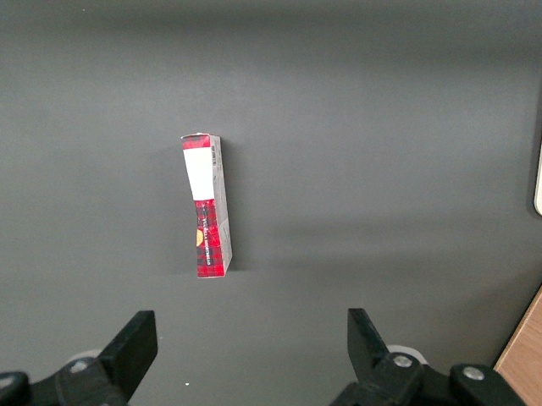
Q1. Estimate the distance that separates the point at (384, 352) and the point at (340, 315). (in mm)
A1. about 527 mm

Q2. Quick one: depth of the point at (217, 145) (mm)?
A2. about 484 mm

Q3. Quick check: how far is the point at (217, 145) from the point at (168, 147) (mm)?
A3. about 88 mm

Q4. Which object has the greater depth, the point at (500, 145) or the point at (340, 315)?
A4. the point at (340, 315)

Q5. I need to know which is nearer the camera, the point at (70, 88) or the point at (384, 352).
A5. the point at (384, 352)

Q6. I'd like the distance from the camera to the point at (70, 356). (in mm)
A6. about 623 mm

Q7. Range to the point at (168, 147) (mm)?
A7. about 515 mm

